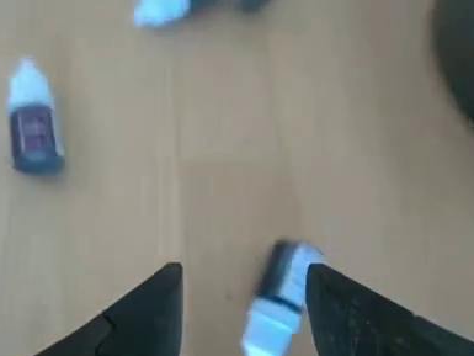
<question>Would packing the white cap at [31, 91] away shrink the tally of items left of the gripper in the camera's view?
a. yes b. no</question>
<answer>a</answer>
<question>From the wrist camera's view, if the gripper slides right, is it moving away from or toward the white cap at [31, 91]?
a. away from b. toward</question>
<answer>a</answer>
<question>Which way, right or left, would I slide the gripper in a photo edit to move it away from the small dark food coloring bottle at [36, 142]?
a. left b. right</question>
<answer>b</answer>
